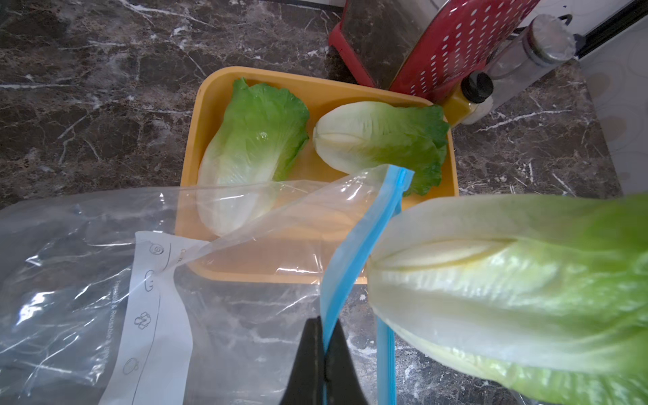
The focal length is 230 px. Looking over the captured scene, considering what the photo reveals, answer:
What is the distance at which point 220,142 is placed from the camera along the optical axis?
0.260 m

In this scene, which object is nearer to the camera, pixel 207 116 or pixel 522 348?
pixel 522 348

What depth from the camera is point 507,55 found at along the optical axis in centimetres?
33.3

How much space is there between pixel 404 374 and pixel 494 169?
1.225 ft

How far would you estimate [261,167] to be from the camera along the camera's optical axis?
255 mm

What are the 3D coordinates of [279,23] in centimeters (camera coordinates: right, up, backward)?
(-7.5, 30.1, -40.6)

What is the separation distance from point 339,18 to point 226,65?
23.3cm

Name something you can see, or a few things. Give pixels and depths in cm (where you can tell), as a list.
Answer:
- small yellow bottle [469,98]: 32.8 cm
- clear zipper bag [88,280]
- clear jar [536,46]

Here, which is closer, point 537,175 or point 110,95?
point 110,95

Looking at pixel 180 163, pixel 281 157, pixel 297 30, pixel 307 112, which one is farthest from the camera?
pixel 297 30

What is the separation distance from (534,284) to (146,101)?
0.449 meters

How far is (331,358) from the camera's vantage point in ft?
0.232

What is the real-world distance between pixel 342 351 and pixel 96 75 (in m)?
0.470

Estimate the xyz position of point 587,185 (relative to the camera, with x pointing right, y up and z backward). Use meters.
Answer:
(0.551, 0.032, -0.468)

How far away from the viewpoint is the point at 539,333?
7.4 cm

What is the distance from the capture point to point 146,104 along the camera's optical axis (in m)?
0.332

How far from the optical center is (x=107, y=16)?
34.8cm

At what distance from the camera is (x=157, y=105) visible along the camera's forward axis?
334mm
